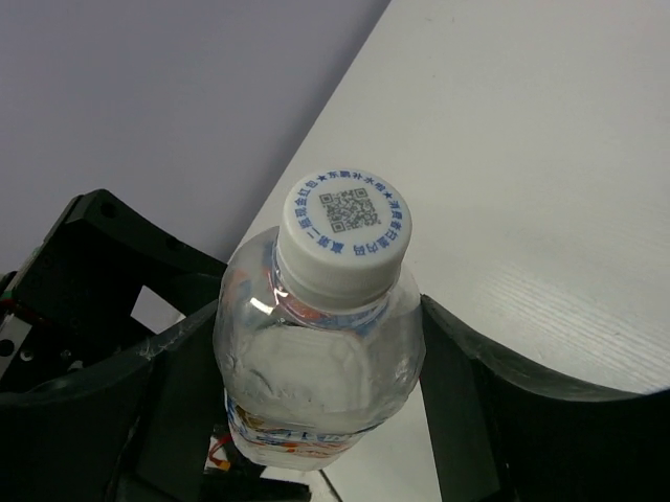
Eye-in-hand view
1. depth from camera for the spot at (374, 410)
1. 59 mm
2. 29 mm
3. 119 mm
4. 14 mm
3
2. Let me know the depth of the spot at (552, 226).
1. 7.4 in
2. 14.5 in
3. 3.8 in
2
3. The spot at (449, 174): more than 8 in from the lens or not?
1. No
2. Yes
2
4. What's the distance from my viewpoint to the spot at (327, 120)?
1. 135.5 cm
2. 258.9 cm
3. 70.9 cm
3
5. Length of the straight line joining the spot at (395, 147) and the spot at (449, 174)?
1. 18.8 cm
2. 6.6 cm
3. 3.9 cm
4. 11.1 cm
4
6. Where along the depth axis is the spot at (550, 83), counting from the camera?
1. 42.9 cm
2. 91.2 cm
1
